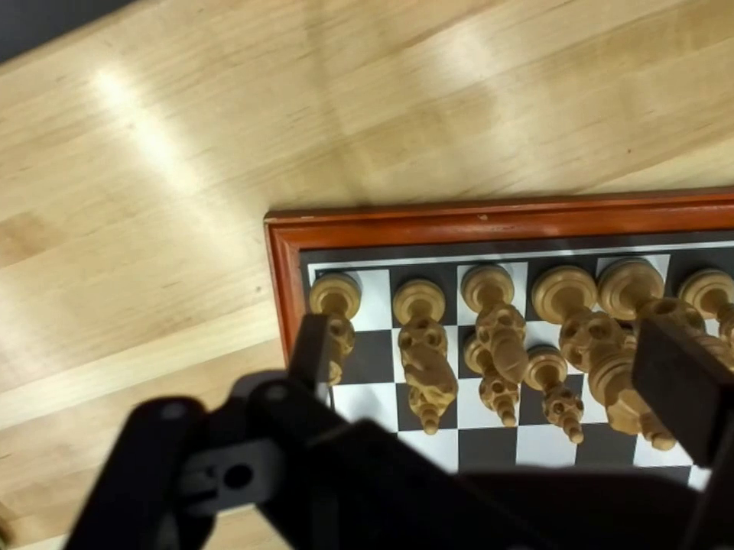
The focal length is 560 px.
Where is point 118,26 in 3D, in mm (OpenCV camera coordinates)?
(-127, -127, 291)

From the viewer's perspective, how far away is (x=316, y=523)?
0.317 feet

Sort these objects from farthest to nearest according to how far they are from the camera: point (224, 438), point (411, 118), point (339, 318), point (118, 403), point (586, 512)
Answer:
point (118, 403), point (411, 118), point (339, 318), point (224, 438), point (586, 512)

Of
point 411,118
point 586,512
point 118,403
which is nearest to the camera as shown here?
point 586,512

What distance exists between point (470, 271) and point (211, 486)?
0.231 meters

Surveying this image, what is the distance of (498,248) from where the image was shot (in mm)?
315

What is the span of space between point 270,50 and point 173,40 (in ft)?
0.164

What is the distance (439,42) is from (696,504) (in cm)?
26.2

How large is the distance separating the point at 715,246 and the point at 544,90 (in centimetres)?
13.1

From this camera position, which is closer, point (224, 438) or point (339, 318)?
point (224, 438)

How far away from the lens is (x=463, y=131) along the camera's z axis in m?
0.308

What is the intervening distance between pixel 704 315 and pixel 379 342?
0.186 meters

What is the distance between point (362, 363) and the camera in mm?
352

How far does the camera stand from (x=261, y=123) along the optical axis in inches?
12.18

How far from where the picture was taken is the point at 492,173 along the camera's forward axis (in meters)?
0.318

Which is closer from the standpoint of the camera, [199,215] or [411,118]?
[411,118]

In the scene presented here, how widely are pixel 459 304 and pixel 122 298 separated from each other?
0.692 ft

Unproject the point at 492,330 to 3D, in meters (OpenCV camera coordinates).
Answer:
(0.062, 0.027, 0.273)

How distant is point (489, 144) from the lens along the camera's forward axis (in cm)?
31.1

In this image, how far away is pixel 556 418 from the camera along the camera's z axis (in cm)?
30.1

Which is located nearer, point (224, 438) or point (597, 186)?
point (224, 438)

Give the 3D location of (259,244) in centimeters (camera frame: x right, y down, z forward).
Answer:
(-6.5, -1.9, 34.1)

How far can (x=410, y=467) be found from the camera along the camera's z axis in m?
0.086
